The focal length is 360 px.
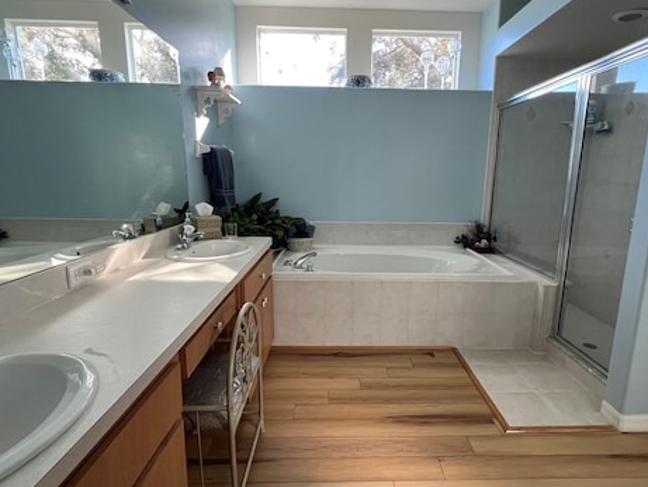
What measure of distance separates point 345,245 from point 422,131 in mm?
1231

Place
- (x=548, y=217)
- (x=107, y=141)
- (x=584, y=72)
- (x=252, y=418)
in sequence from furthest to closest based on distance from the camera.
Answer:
(x=548, y=217), (x=584, y=72), (x=252, y=418), (x=107, y=141)

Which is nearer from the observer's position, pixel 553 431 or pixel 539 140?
pixel 553 431

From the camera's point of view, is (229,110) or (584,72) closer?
(584,72)

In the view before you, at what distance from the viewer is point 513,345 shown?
2432mm

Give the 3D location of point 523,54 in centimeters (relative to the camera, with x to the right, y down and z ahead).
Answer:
(165, -156, 284)

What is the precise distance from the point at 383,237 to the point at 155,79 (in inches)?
84.7

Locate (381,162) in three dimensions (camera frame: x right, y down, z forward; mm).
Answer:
(535, -731, 3210)

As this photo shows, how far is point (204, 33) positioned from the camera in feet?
8.27

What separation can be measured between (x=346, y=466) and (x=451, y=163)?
2.58 metres

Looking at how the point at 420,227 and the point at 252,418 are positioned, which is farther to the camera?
the point at 420,227

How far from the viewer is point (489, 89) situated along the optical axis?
3012 mm

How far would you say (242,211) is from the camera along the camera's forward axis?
120 inches

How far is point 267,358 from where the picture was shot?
2.34 metres

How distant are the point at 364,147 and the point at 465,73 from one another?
115 centimetres

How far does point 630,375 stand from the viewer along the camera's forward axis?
1.57 meters

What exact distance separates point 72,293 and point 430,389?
1.77 m

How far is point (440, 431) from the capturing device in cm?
168

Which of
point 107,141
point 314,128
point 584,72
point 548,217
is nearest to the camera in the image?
point 107,141

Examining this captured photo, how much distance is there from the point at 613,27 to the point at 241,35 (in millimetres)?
2861

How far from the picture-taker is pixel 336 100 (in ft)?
10.3

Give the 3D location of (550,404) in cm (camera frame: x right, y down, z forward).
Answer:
(121, 85, 183)

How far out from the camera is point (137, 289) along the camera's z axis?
1.33 m
